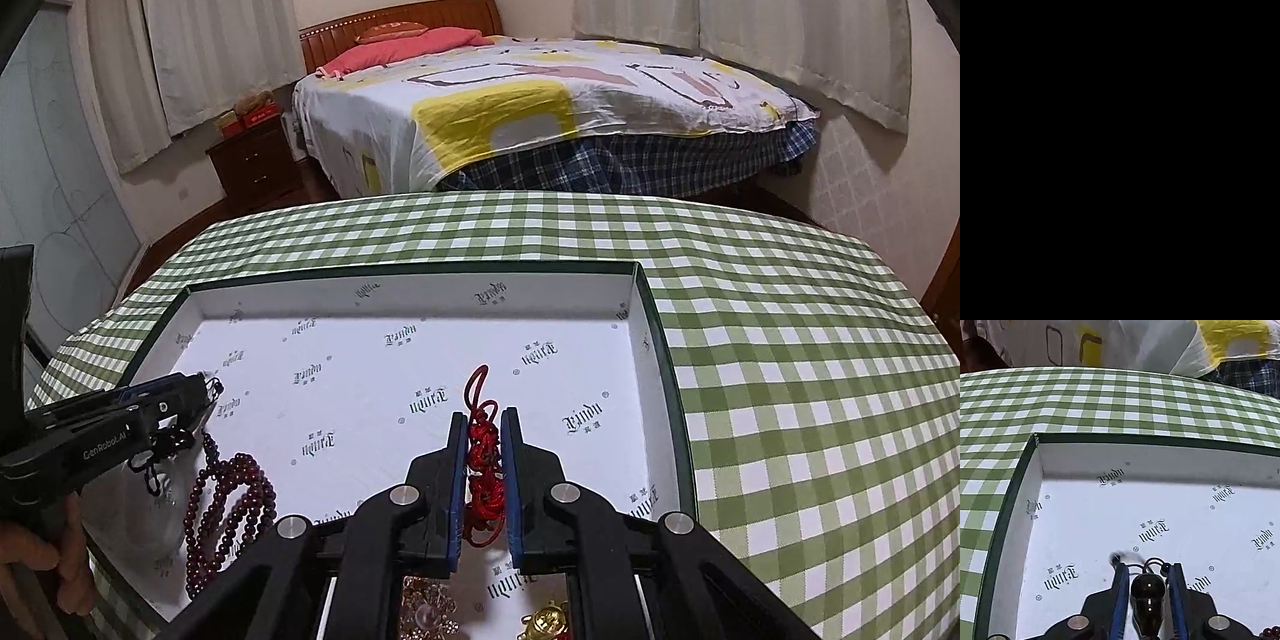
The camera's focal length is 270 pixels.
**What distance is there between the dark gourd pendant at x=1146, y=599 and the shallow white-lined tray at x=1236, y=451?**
112 mm

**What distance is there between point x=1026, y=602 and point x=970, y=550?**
51 mm

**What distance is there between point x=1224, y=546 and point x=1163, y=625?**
61 mm

